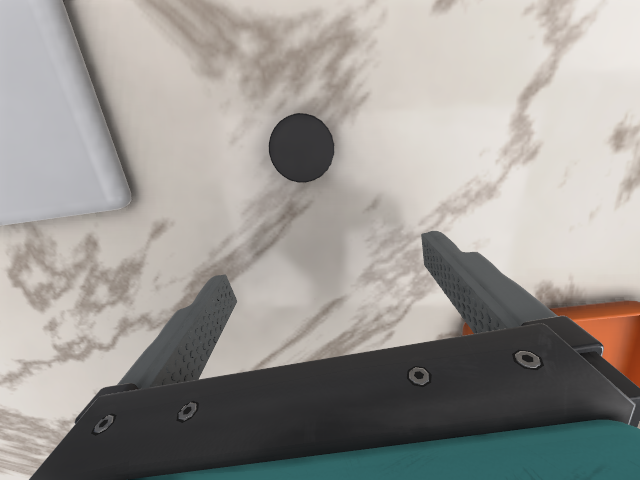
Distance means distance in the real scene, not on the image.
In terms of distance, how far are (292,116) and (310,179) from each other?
0.034 metres

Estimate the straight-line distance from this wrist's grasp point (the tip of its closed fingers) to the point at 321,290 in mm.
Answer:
52

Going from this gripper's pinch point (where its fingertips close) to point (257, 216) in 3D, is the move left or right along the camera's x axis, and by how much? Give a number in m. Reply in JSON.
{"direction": "left", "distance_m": 0.045}

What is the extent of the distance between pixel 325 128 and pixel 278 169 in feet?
0.111

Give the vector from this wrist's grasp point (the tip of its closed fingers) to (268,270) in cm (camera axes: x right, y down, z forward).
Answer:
(-4.0, 0.6, 4.3)

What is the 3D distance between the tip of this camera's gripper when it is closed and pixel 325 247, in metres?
0.038

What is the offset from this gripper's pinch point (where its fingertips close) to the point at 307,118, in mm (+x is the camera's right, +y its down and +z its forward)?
(-9, -81, -11)

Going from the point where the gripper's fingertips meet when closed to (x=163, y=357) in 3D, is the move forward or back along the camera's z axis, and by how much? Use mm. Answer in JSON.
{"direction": "back", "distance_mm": 54}

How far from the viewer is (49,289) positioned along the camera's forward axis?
7.95 inches

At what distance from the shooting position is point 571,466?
0.117 feet

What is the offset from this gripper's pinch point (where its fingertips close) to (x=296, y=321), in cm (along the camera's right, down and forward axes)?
(-2.0, 4.7, 5.6)

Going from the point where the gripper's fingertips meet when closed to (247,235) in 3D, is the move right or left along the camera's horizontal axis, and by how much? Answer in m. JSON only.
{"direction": "left", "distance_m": 0.053}

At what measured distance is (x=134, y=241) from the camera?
189 mm

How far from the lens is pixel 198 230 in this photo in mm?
186

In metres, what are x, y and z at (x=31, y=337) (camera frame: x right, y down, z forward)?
(-0.235, 0.079, 0.216)

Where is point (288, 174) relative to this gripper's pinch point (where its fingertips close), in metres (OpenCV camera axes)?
(-0.020, -0.054, -0.002)

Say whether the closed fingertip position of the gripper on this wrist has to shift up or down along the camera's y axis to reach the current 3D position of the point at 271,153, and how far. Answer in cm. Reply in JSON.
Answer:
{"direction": "up", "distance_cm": 6.4}

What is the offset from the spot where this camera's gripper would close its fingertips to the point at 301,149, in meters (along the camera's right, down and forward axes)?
(-0.012, -0.066, -0.007)

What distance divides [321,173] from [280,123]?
0.034 metres

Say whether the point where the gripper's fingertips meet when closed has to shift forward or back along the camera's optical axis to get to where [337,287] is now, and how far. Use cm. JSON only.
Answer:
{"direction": "forward", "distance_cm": 4.6}
